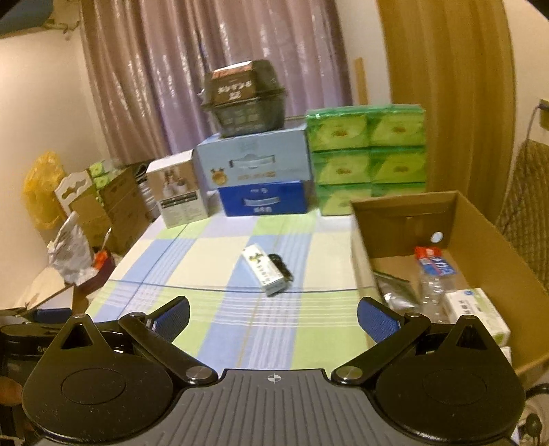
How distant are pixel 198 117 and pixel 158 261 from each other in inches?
48.82

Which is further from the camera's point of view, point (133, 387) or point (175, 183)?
point (175, 183)

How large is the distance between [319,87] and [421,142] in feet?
3.502

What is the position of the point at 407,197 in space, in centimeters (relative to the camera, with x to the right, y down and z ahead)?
(22.4, -6.8, 38.7)

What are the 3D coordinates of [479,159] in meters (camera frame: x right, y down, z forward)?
(0.706, -0.267, 0.640)

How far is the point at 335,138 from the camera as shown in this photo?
51.1cm

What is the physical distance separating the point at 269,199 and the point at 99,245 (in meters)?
1.081

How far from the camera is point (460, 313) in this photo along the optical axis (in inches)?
10.67

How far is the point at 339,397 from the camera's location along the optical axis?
4.8 centimetres

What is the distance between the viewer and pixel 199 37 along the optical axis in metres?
1.163

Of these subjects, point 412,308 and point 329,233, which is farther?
point 329,233

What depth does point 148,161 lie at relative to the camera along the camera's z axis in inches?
64.69

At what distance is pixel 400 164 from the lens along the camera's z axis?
50.0 centimetres

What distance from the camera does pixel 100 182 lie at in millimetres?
1307

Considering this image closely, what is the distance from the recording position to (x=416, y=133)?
452 millimetres

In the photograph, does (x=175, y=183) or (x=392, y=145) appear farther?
(x=175, y=183)

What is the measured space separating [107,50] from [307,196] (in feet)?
6.261

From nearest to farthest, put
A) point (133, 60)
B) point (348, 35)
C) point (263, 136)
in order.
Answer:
1. point (263, 136)
2. point (348, 35)
3. point (133, 60)

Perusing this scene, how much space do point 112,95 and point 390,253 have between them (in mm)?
2070

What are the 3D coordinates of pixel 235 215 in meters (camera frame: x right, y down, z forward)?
(-0.104, -0.061, 0.698)

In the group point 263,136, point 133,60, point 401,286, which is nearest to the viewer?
point 401,286

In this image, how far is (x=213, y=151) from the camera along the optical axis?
59.9 cm

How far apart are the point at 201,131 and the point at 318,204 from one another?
1205 mm
